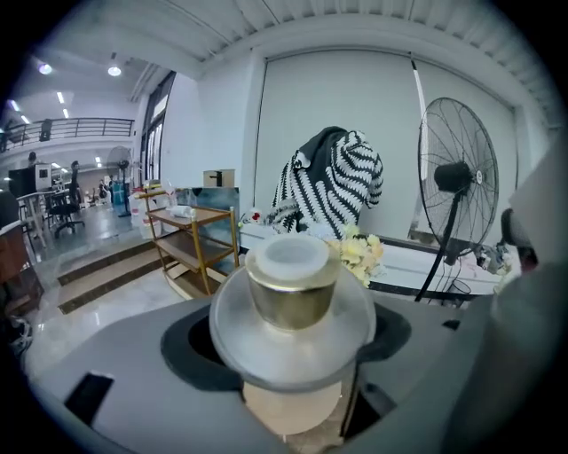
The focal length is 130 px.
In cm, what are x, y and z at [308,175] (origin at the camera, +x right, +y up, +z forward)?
(11.5, 27.3, 67.9)

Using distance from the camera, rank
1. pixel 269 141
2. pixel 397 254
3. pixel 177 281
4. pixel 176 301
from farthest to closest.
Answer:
pixel 269 141 > pixel 397 254 > pixel 177 281 > pixel 176 301

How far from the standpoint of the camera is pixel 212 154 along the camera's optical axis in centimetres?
141.4

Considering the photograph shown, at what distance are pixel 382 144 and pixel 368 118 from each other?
287mm

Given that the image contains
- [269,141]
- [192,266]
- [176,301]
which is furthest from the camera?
[269,141]

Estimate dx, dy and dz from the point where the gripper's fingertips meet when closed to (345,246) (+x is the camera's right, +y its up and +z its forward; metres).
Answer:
(0.100, 0.017, 0.122)

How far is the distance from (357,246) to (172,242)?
1.083 m

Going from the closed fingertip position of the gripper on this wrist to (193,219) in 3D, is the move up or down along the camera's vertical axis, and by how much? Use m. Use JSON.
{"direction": "up", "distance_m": 0.081}

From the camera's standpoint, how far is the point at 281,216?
75.4cm

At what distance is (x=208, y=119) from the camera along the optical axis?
1.333 metres

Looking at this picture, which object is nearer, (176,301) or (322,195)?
(322,195)

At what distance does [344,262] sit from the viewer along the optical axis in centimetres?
22.8

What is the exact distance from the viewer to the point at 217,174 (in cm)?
130.4

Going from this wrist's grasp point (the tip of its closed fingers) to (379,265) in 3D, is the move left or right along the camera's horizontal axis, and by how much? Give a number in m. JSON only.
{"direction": "right", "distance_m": 0.215}

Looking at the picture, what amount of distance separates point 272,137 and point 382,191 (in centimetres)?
124.4

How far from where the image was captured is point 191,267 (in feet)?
1.790

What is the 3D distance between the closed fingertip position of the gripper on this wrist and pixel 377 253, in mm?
284

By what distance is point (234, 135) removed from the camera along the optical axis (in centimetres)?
124.5

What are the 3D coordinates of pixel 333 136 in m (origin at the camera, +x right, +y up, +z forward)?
(0.260, 0.507, 0.643)

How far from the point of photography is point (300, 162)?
25.24 inches

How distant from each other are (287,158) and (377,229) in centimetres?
115.1

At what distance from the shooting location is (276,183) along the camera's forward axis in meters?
1.418

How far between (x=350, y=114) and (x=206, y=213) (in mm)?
1458

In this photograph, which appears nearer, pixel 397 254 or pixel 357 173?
pixel 357 173

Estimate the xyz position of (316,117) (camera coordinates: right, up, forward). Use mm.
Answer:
(293, 1079, 1091)

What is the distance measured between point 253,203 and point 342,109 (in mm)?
1387

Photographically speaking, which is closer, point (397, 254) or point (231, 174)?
point (397, 254)
